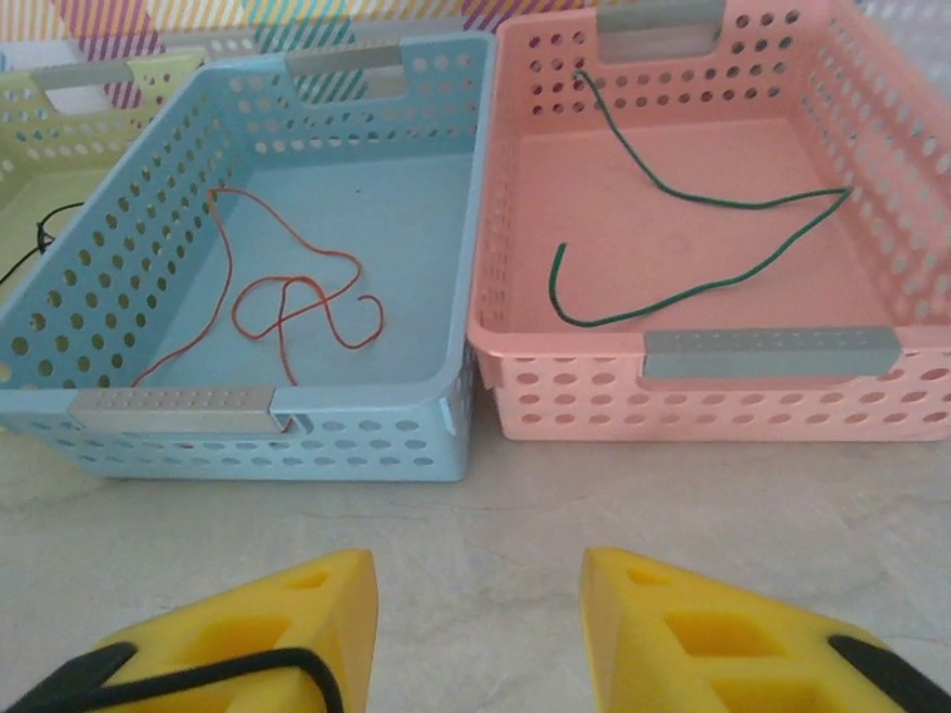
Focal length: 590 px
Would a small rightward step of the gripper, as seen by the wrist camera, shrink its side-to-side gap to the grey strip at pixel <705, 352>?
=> yes
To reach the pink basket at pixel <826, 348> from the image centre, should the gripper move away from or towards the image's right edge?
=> towards
